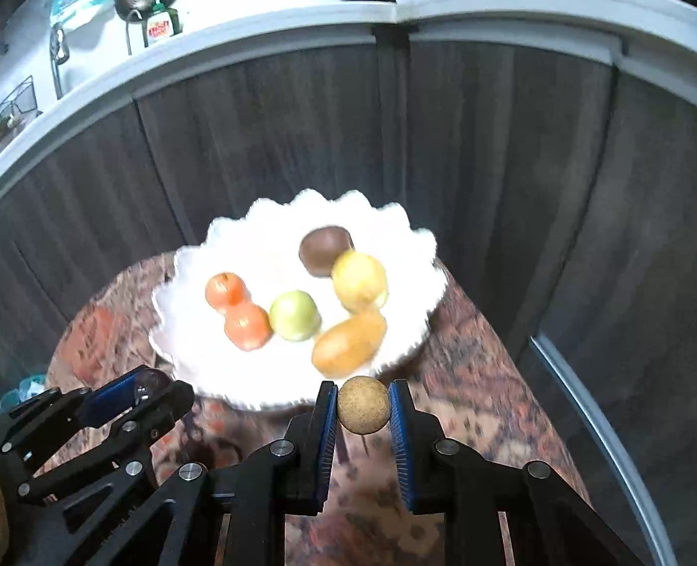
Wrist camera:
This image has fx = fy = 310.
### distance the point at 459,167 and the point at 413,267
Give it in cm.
19.7 cm

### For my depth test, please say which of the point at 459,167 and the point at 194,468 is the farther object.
the point at 459,167

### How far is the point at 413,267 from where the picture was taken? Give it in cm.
29.1 cm

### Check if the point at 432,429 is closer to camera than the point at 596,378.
yep

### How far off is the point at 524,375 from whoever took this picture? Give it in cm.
36.4 cm

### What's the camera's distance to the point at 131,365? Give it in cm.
28.4 cm

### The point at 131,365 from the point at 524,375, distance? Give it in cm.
51.1 cm

